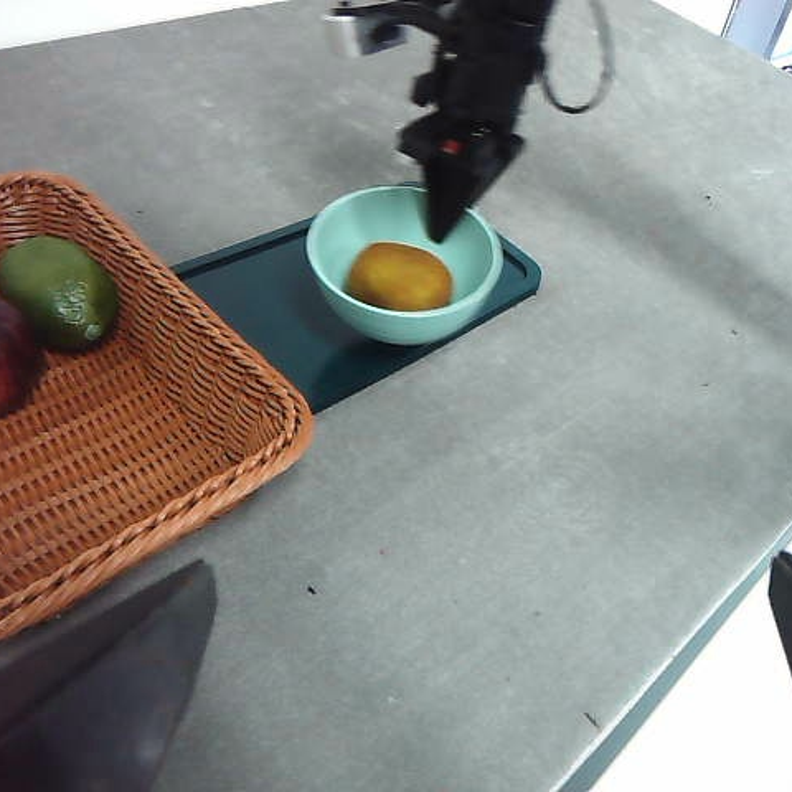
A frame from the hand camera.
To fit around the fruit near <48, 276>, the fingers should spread five centimetres.
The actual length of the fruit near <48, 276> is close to seven centimetres.
